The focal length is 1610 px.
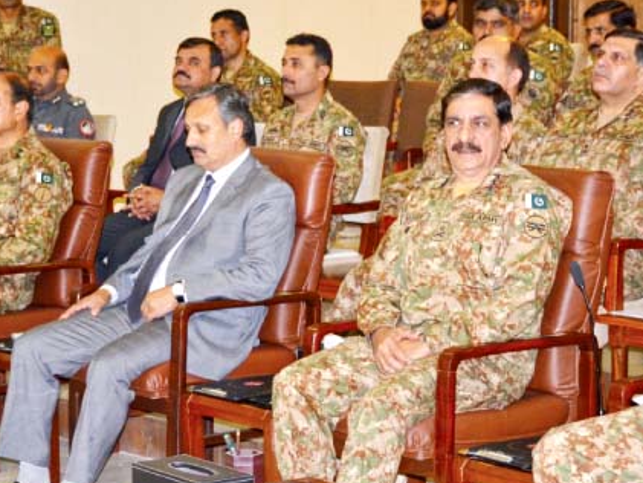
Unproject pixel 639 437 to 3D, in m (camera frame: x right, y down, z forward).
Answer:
(0.63, 0.39, 3.18)

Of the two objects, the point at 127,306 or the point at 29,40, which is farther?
the point at 29,40

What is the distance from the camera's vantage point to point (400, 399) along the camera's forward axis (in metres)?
3.66

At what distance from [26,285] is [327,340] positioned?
1.61m

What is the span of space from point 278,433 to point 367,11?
756cm

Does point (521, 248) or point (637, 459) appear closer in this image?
point (637, 459)

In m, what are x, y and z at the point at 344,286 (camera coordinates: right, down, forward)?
(0.06, 0.13, 4.48)

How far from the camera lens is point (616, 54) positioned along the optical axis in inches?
208

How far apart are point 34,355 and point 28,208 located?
0.77 metres

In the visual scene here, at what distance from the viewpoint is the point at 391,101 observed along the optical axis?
7926 millimetres

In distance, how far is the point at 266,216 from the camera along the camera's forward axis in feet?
14.8

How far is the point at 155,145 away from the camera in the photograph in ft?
21.8

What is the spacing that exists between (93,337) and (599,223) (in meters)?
1.57

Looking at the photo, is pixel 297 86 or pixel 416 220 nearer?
pixel 416 220

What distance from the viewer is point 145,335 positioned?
452 centimetres

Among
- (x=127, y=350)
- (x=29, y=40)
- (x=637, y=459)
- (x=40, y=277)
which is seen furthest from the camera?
(x=29, y=40)

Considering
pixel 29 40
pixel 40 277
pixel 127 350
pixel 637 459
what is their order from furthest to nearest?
pixel 29 40
pixel 40 277
pixel 127 350
pixel 637 459

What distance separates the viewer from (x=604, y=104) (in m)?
5.35

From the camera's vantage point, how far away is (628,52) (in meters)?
5.27

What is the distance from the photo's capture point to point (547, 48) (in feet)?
27.0

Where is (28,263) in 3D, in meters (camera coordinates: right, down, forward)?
(-0.95, 0.07, 5.23)

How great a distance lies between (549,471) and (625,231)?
6.26 ft

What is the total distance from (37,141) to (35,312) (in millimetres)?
570
